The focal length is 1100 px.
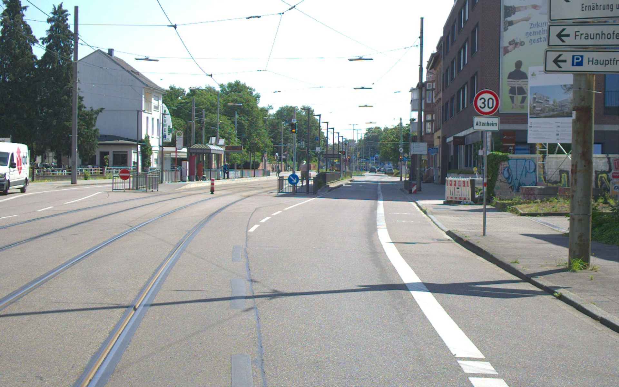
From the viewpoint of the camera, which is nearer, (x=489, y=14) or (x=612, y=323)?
(x=612, y=323)

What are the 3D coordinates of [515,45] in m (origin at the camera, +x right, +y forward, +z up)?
(11.87, 62.99, 8.15)

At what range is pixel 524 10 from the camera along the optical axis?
206 feet

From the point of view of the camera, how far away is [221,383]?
7764 millimetres

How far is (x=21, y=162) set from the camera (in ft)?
176

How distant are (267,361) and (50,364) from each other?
167 centimetres

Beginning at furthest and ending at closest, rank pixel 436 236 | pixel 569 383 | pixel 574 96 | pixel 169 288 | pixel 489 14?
pixel 489 14 → pixel 574 96 → pixel 436 236 → pixel 169 288 → pixel 569 383

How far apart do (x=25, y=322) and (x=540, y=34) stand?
55537 mm

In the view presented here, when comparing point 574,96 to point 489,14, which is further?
point 489,14

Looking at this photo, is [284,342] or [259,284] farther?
[259,284]

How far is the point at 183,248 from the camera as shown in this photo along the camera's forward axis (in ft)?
66.1

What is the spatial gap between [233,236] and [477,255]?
541 cm

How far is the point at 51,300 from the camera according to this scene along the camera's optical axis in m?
12.2

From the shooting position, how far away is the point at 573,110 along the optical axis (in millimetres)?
42458

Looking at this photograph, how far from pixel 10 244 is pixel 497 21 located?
47.1 meters

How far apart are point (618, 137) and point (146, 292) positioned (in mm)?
52938

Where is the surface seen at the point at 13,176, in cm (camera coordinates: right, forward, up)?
(-1400, 5259, 60)

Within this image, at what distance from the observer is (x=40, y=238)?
2170 cm

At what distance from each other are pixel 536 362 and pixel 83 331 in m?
4.03

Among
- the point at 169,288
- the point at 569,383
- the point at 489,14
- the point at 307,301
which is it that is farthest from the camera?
the point at 489,14

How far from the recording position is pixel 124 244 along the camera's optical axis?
20.7 m

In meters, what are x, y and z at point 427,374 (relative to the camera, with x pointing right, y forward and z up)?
(0.92, 8.43, -1.40)

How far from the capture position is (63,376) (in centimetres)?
788
